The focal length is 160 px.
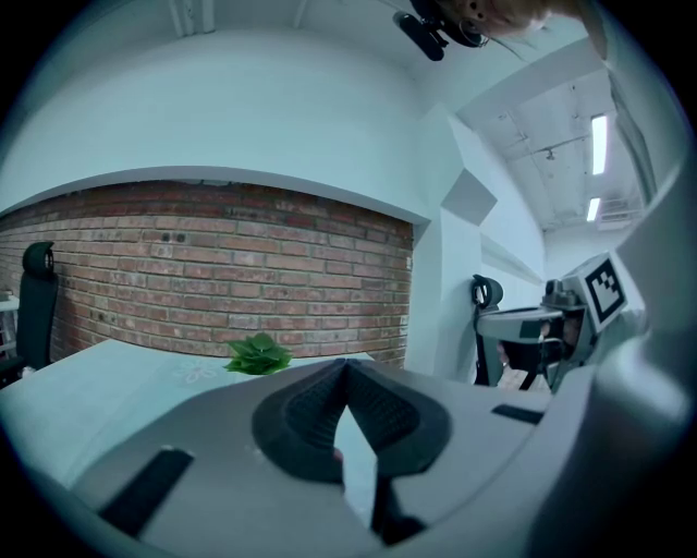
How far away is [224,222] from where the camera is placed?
508 mm

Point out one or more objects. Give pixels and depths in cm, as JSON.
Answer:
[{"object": "brick wall", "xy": [217, 271], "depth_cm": 50.0}]

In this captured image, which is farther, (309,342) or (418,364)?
(418,364)

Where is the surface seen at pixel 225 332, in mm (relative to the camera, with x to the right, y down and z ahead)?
(-446, 196, 506)

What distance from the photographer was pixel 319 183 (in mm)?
520

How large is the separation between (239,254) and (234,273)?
6.9 cm

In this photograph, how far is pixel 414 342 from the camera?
2.564 ft

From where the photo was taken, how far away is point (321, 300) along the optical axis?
655mm

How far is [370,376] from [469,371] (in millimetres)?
1121

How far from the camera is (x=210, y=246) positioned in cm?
48.9

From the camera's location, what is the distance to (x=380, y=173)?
0.616 m

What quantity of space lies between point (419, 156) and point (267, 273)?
95.8 cm

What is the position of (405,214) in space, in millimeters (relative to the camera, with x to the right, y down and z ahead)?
(269, -303, 705)

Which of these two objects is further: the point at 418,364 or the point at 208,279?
the point at 418,364

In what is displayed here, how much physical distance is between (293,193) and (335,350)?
685 mm

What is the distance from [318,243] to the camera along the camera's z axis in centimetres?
65.2

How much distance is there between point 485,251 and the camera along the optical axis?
45.99 inches
